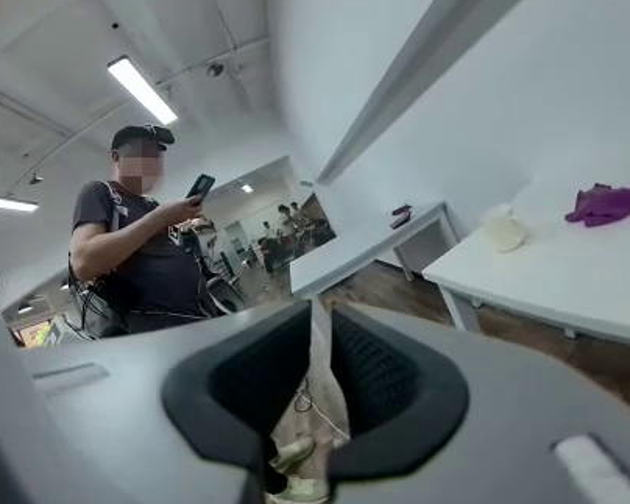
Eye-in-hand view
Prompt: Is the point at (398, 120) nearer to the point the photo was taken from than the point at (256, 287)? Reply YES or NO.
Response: YES.

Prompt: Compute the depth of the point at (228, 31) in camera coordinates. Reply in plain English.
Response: 1.57 m, roughly.

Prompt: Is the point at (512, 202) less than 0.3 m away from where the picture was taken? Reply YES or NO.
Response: NO.

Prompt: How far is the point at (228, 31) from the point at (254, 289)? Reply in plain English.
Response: I get 4.48 m.

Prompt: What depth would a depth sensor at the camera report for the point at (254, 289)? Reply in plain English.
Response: It's 4.99 m away.

